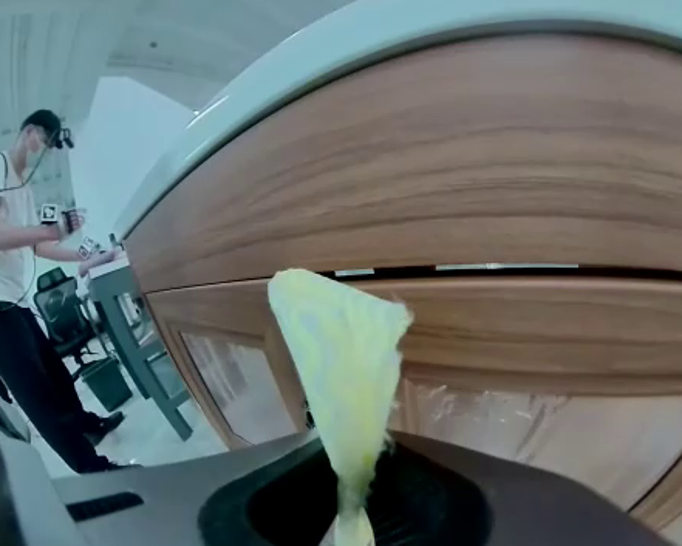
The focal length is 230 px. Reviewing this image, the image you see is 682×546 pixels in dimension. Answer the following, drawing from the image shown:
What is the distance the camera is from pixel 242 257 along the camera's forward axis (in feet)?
0.40

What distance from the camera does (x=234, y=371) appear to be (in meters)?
0.19

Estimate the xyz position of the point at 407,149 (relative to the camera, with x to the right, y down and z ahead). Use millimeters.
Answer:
(20, -38, 67)

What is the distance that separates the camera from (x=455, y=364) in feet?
0.26

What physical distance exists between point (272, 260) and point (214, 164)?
0.06 meters

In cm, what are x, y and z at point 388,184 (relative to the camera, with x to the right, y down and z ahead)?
(1.5, -2.9, 7.4)

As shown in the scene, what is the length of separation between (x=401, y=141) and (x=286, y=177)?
4.7cm

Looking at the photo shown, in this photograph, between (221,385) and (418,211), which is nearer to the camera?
(418,211)

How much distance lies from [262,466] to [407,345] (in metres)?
0.07

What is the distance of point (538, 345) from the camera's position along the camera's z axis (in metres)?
0.06

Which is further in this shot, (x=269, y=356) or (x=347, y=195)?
(x=269, y=356)

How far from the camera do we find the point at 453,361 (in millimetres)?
80

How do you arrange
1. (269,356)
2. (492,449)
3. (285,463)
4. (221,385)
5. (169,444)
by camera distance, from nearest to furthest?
1. (285,463)
2. (492,449)
3. (269,356)
4. (221,385)
5. (169,444)

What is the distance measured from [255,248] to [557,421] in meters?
0.16

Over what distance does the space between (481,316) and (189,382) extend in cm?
36.3

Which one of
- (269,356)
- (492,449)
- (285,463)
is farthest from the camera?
(269,356)

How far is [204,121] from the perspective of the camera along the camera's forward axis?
4.12 inches

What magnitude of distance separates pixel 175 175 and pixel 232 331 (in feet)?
0.36

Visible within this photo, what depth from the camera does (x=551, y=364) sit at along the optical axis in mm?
60

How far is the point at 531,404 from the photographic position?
68 mm

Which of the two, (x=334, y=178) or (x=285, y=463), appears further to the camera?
(x=334, y=178)

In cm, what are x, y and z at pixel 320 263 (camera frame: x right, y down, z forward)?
(-0.8, -0.4, 9.7)

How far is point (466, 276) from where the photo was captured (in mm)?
71
